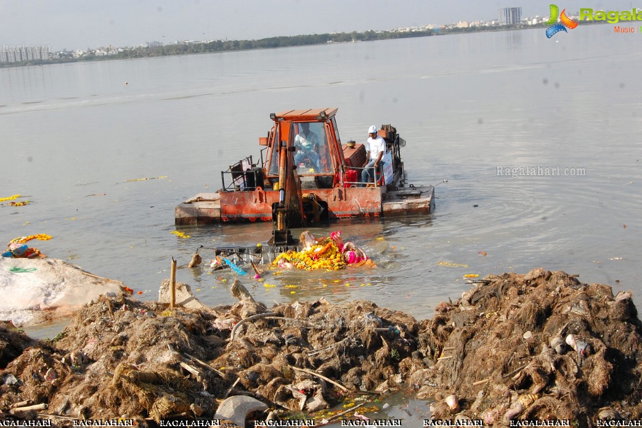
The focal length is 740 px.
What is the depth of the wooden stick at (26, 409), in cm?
766.4
